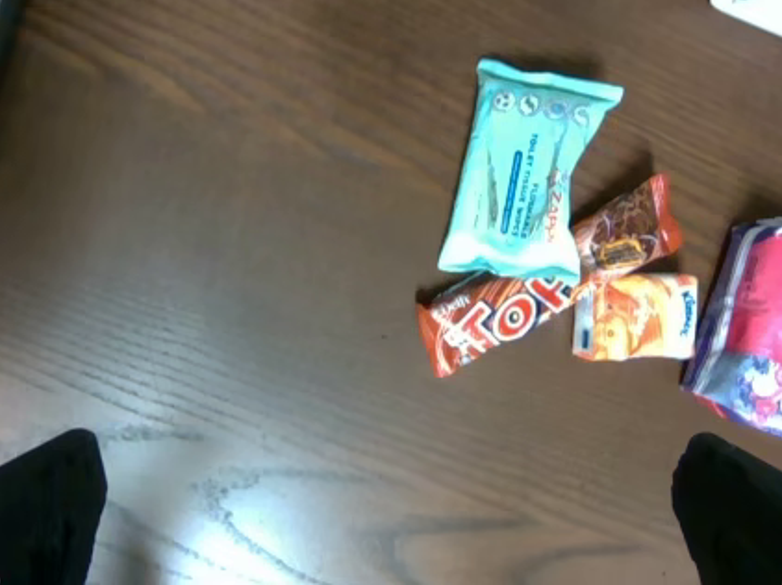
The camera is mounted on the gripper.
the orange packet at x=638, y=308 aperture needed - 51 millimeters
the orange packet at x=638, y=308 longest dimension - 73 millimeters
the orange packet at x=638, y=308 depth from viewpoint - 371 millimeters
